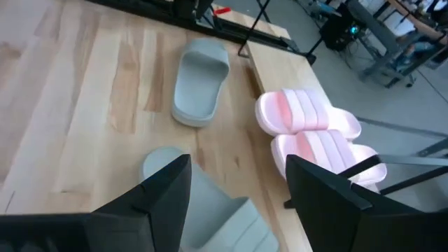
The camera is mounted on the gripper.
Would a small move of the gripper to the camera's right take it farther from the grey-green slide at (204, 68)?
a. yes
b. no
a
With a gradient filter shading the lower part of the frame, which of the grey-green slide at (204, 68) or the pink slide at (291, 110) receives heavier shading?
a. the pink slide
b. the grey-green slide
a
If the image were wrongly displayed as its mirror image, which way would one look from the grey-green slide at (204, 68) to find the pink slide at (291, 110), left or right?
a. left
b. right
a
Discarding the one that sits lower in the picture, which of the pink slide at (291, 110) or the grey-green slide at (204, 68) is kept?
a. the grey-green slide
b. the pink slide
a
